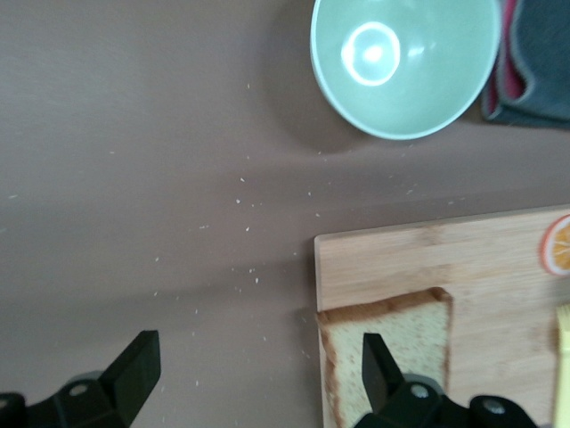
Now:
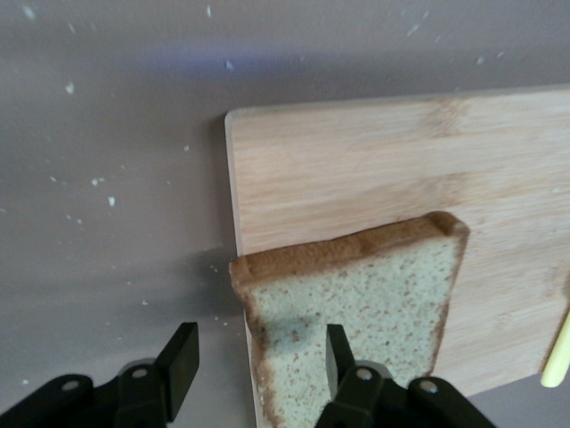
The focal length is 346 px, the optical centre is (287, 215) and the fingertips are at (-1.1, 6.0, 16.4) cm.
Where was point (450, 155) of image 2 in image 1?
[437, 255]
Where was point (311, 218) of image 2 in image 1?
[359, 290]
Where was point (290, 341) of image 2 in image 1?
[349, 363]
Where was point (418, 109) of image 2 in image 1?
[414, 232]
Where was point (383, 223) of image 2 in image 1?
[401, 293]
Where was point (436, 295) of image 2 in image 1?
[439, 339]
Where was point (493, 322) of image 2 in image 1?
[495, 368]
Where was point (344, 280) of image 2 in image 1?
[379, 325]
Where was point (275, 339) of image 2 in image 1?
[340, 360]
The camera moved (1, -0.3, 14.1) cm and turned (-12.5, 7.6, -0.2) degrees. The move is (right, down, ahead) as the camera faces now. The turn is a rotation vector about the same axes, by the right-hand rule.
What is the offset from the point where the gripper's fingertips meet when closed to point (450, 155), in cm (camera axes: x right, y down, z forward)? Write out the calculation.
Match in image 1: (437, 255)
Lens distortion: small
With the camera's turn undone = (437, 255) rotated by (12.5, -7.6, 0.2) degrees = (385, 179)
Disparity in x = 385 - 450 = -65 px
Pixels from centre = 385 - 287 = 98 px
Depth = (focal length * move right - pixels from centre * move ahead) / disparity = (346 * 1 - 98 * 14.1) / (-65) = (346 - 1381.8) / (-65) = -1035.8 / (-65) = 15.9 cm
Right of the camera = (x - centre x) * depth / focal length = (450 - 287) * 15.9 / 346 = 7.5 cm
Down from the camera = (y - centre y) * depth / focal length = (155 - 215) * 15.9 / 346 = -2.8 cm
Offset = (right, down, depth) - fingertips = (7.5, -2.8, 15.9) - (-1.1, 6.0, 16.4) = (8.6, -8.8, -0.5) cm
Would the fingertips close on that exact spot? no
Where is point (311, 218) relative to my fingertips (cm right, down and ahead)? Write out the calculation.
Match in image 1: (359, 290)
Lens distortion: small
With the camera's turn undone = (359, 290) rotated by (12.5, -7.6, 0.2) degrees = (311, 213)
Disparity in y = 213 - 218 = -5 px, too small to triangulate
Depth by eye ~ 15.7 cm
Right of the camera = (x - centre x) * depth / focal length = (311 - 287) * 15.7 / 346 = 1.1 cm
Down from the camera = (y - centre y) * depth / focal length = (218 - 215) * 15.7 / 346 = 0.1 cm
Offset = (right, down, depth) - fingertips = (1.1, 0.1, 15.7) - (-1.1, 6.0, 16.4) = (2.2, -5.9, -0.7) cm
Would the fingertips close on that exact spot? no
